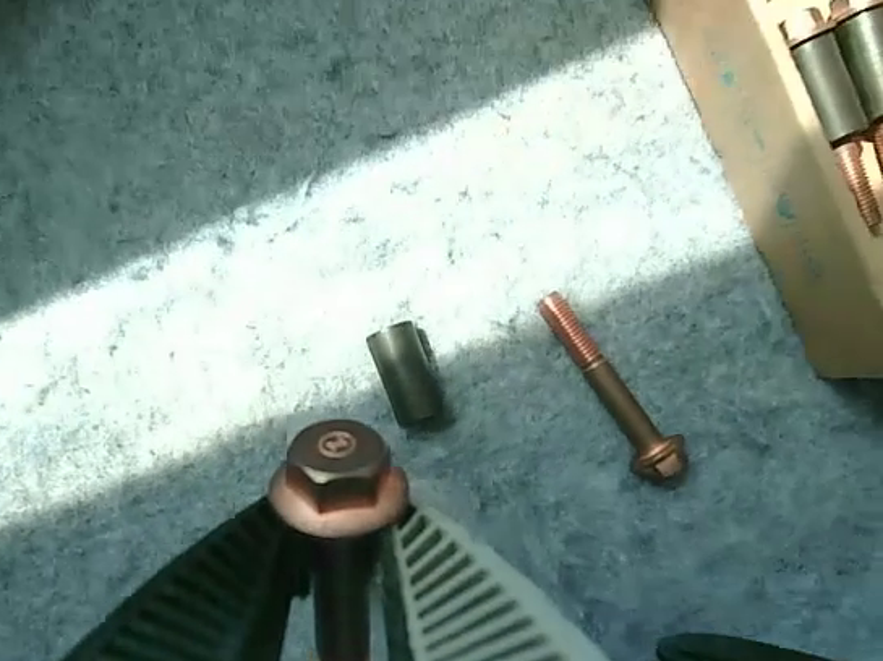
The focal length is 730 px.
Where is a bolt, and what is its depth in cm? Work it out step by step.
Location: (661, 462)
Opposite edges: (546, 323), (678, 479)
Size in the image = sqrt((678 - 546)^2 + (479 - 323)^2) = 204 px
Physical size: about 7.0 cm
Depth = focal length * physical size / size in the image = 730 * 7.0 / 204 = 25.0 cm
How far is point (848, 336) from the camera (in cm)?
23.2
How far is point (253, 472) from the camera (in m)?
0.271
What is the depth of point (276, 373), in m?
0.269
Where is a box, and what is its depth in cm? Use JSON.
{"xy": [823, 258], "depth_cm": 23.0}
